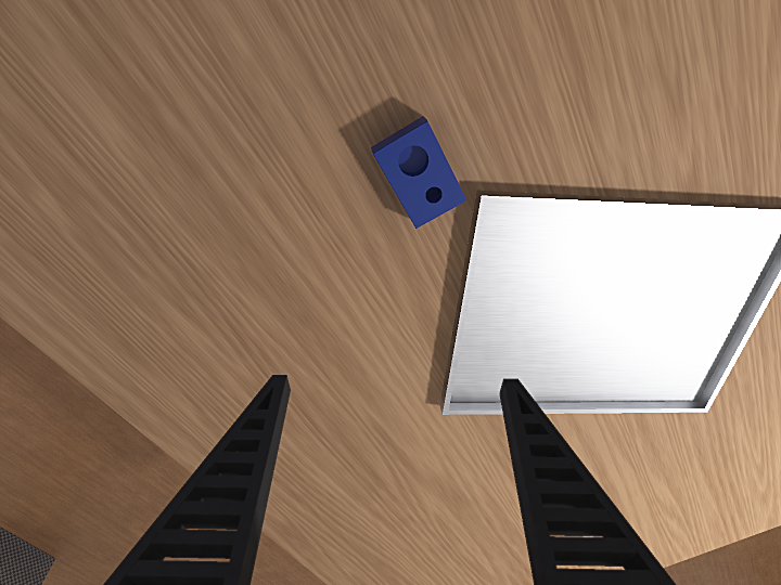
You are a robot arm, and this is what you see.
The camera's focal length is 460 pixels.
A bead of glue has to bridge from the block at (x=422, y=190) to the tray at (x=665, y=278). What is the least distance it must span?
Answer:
Approximately 12 mm.
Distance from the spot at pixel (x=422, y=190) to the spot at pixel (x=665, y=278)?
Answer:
Approximately 252 mm.
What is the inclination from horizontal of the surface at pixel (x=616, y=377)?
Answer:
Approximately 0 degrees.
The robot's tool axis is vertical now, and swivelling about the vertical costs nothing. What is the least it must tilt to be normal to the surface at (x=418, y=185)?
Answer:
Approximately 0 degrees.
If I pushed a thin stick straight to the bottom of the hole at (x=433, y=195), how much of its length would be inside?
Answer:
Approximately 15 mm.
